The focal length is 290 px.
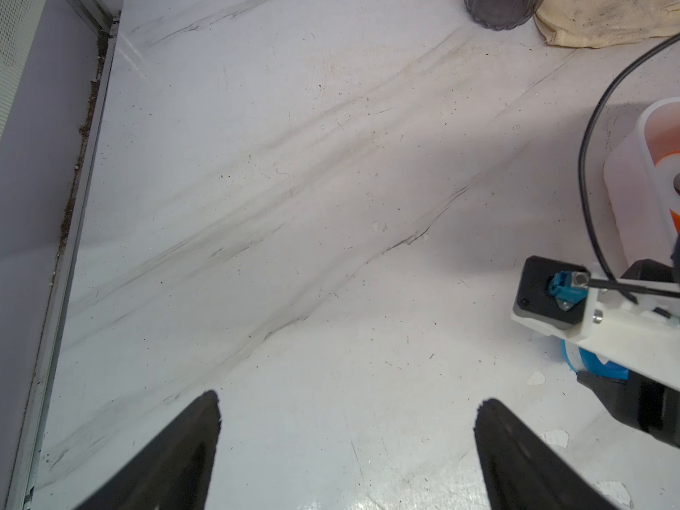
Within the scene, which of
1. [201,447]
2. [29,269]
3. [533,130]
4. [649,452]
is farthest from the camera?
[29,269]

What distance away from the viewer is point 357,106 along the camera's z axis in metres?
0.375

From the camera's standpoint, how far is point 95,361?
321 millimetres

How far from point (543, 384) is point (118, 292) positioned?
446 millimetres

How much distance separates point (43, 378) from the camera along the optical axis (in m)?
0.333

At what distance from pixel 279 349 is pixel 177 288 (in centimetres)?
13.2

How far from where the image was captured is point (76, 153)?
45.0cm

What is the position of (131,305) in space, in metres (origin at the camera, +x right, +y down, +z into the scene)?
(-0.224, 0.051, 0.334)

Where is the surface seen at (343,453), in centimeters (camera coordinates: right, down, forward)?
(0.4, 16.9, 27.0)

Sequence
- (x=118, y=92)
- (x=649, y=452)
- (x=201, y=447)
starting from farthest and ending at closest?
(x=118, y=92) → (x=649, y=452) → (x=201, y=447)

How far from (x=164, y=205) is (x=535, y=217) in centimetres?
42.7

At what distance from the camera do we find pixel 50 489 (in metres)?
0.292

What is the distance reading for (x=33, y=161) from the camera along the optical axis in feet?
1.294

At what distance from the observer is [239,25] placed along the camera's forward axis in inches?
17.17

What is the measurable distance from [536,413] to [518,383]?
26 mm

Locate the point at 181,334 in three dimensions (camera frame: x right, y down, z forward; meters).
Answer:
(-0.163, 0.077, 0.318)

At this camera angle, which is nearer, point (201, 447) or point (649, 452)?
point (201, 447)

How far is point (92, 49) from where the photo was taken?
0.492 m

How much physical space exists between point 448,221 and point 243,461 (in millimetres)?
301

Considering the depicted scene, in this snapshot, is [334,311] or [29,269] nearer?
[334,311]

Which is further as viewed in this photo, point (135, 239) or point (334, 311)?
point (135, 239)

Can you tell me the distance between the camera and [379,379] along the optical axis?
283 mm

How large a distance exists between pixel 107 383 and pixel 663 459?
519 millimetres
